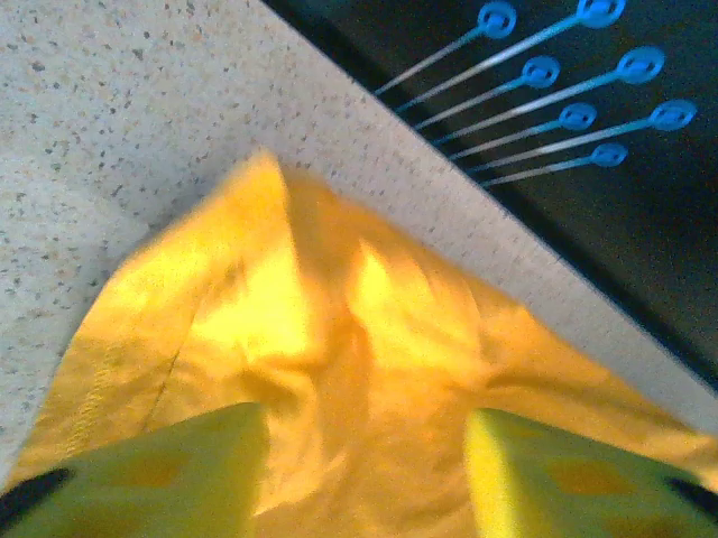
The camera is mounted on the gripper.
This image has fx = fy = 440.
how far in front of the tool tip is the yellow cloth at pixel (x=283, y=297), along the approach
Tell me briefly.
Approximately 10.5 cm.
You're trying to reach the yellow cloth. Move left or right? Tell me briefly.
Hmm, left.
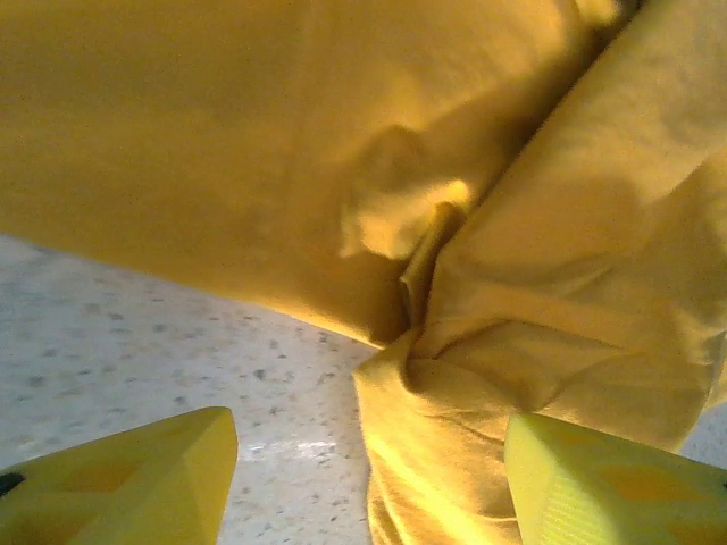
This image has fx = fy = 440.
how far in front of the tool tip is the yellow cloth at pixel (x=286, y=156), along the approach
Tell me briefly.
Approximately 7.4 cm.
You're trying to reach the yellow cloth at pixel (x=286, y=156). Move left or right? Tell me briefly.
Hmm, left.
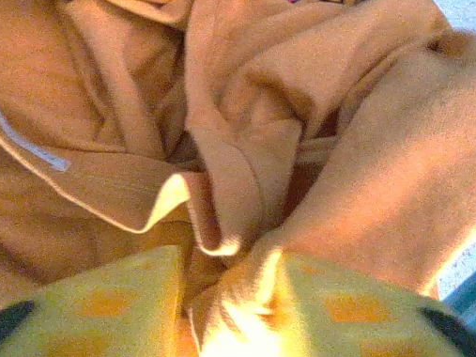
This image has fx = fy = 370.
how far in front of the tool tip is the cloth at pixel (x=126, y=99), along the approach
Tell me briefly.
Approximately 6.4 cm.
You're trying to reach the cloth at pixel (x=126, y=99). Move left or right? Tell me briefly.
Hmm, left.
